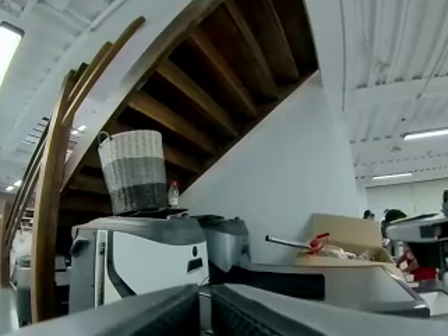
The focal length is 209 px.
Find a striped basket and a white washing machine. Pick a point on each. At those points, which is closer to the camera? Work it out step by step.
Striped basket: pixel (133, 172), depth ≈ 104.9 cm
White washing machine: pixel (133, 260), depth ≈ 82.4 cm
Comparison: 82.4 < 104.9
Closer: white washing machine
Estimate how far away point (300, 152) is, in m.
1.873
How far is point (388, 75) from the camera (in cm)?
182.1
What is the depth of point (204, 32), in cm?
117.3
